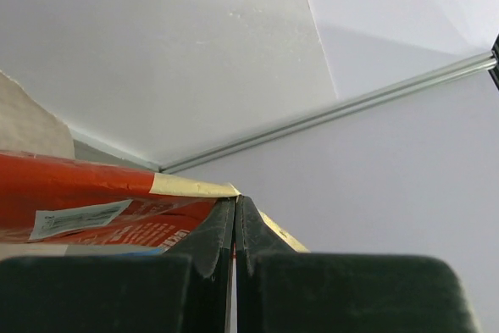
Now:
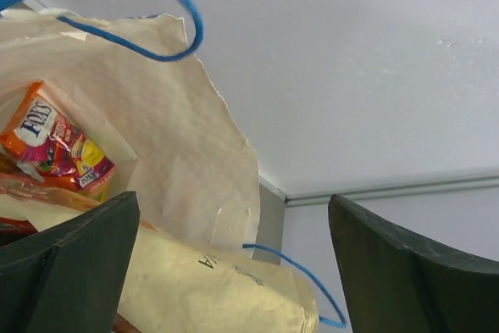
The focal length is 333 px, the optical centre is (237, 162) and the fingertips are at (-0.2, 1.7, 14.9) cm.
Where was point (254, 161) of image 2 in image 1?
[68, 134]
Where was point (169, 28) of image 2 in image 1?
out of view
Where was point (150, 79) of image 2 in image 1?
out of view
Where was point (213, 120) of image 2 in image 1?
[20, 105]
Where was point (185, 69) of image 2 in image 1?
out of view
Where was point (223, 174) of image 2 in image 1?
[44, 153]
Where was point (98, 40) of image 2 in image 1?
out of view
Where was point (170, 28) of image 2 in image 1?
out of view
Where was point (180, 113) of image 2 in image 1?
out of view
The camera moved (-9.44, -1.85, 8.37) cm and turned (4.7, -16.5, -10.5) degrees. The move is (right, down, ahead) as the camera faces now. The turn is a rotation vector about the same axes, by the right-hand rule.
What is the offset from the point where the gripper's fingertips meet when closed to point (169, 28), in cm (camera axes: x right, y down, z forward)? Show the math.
Same point in image 1: out of view, so can't triangulate
Depth by eye ≈ 29.4 cm
Right of the camera = (x - centre x) * depth / focal length = (169 - 237) * 29.4 / 333 = -6.0 cm
Down from the camera = (y - centre y) * depth / focal length = (28 - 162) * 29.4 / 333 = -11.8 cm
From the fingertips = (right, down, depth) - fingertips = (-6.0, -11.8, 29.4) - (-0.2, 1.7, 14.9) = (-5.8, -13.5, 14.5) cm
Between the fingers? no
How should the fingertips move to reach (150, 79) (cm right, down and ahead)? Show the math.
Same point in image 1: out of view, so can't triangulate
Depth by eye ≈ 34.9 cm
Right of the camera = (x - centre x) * depth / focal length = (150 - 237) * 34.9 / 333 = -9.1 cm
Down from the camera = (y - centre y) * depth / focal length = (79 - 162) * 34.9 / 333 = -8.7 cm
From the fingertips = (right, down, depth) - fingertips = (-9.1, -8.7, 34.9) - (-0.2, 1.7, 14.9) = (-8.9, -10.4, 20.0) cm
Between the fingers? no
